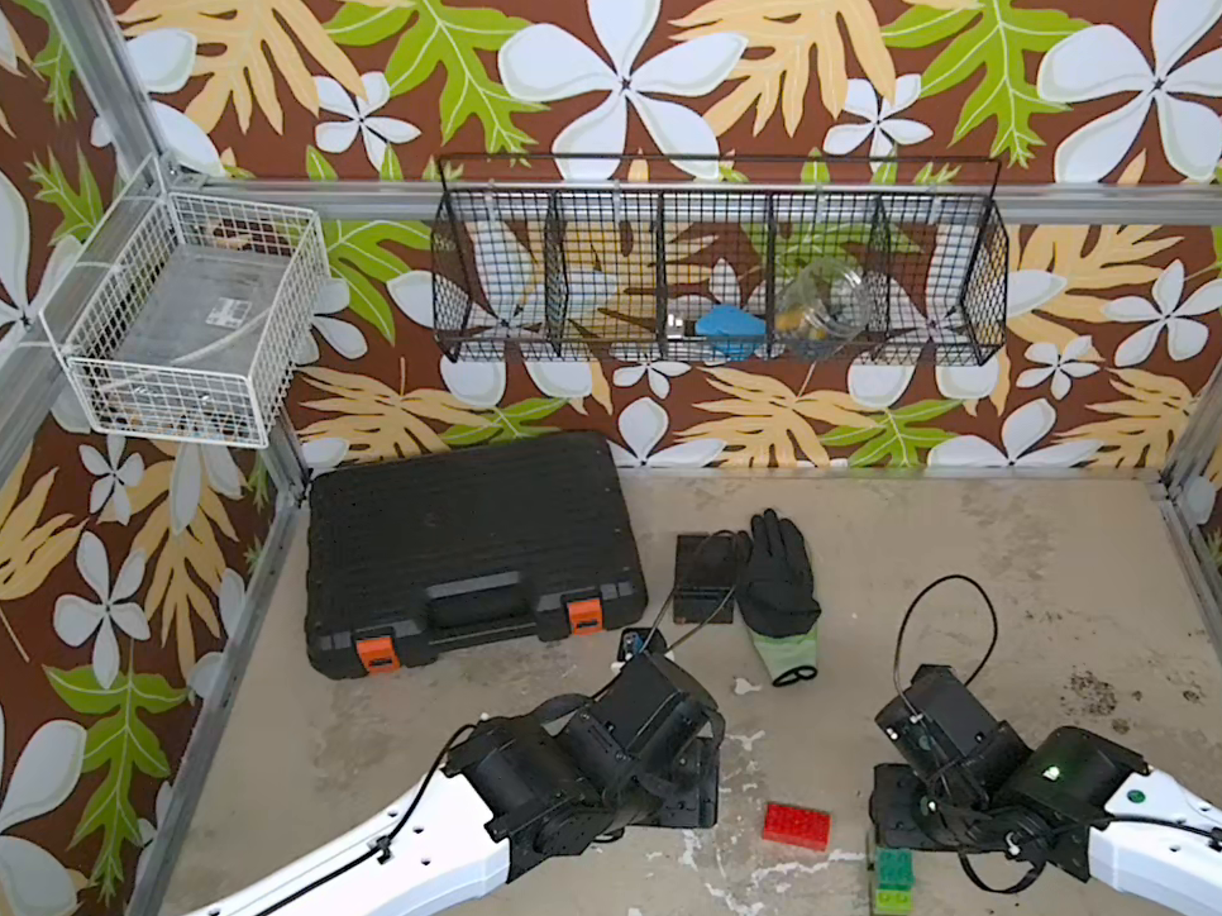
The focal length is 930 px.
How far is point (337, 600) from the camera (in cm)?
100.6
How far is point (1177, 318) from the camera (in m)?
1.083
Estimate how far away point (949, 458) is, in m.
1.253
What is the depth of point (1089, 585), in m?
1.118
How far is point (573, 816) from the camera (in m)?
0.521
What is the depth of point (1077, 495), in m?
1.219
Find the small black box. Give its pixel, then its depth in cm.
(706, 578), 106.1 cm
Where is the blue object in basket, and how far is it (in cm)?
(738, 334), 95.4 cm
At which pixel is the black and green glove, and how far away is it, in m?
(778, 605), 1.079 m
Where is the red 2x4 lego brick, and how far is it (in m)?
(814, 830), 0.897 m
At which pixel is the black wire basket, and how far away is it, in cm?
(578, 257), 98.7 cm
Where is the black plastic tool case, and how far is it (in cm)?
(482, 543), 106.6 cm
